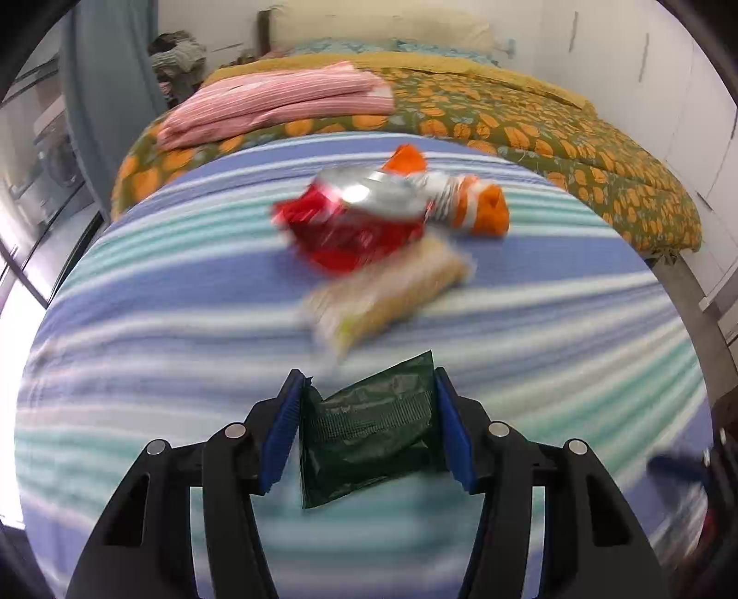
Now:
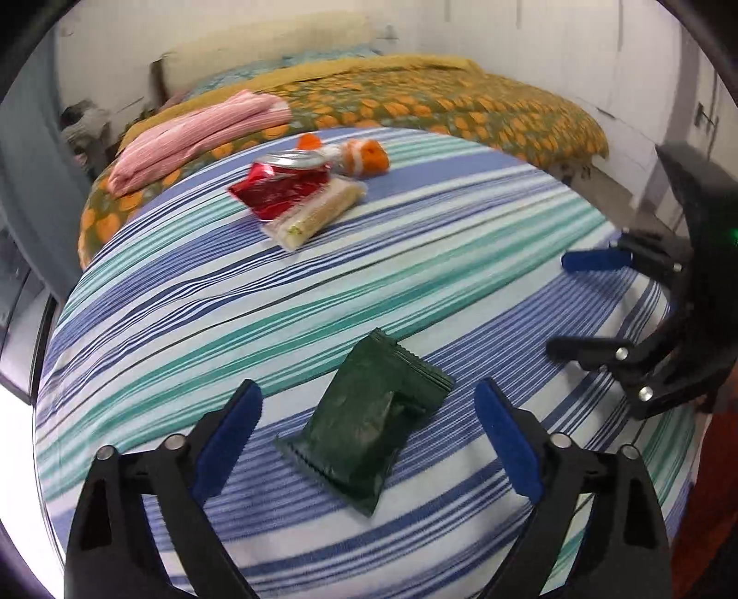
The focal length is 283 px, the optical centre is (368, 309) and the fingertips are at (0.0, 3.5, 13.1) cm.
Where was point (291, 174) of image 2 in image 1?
[363, 221]
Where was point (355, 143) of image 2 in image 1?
[473, 184]
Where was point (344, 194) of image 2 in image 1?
[439, 274]
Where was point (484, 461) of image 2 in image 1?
out of view
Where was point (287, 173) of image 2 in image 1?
[357, 216]
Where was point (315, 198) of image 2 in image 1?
[395, 267]
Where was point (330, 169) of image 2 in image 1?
[427, 219]
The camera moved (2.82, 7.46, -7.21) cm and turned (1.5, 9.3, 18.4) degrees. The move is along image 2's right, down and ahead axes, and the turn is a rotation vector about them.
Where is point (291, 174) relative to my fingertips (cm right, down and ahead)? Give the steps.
Same point in image 1: (363, 221)
Lens distortion: too large to triangulate
Depth by eye ≈ 20.5 cm
Right of the camera ≈ -6.3 cm
Down from the camera ≈ -10.9 cm
From the fingertips = (right, down, depth) - fingertips = (-6.3, -10.9, 20.5) - (0.0, 3.5, 13.1) = (-6.3, -14.4, 7.4) cm
Would closing now pinch that exact spot? no
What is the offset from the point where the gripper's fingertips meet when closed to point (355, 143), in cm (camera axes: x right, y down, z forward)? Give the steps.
Same point in image 1: (473, 184)
Lens distortion: too large to triangulate
Depth by eye ≈ 26.0 cm
Right of the camera ≈ -1.3 cm
Down from the camera ≈ -17.3 cm
From the fingertips = (right, down, depth) - fingertips = (-1.3, -17.3, 26.0) - (0.0, 3.5, 13.1) = (-1.3, -20.8, 12.9) cm
Would closing now pinch that exact spot? no
